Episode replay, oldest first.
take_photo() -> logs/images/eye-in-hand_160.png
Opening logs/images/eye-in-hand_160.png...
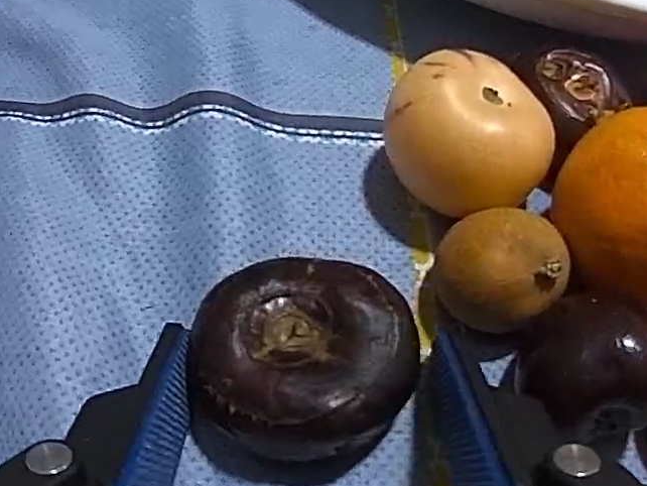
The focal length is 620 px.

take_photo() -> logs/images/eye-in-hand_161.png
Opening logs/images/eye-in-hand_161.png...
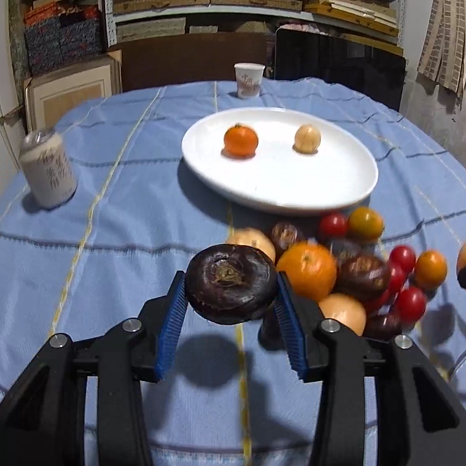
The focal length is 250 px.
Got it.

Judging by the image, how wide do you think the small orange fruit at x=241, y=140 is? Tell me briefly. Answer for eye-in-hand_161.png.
4.6 cm, roughly.
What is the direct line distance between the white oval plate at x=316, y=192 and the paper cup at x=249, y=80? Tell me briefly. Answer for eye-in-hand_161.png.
Around 38.4 cm.
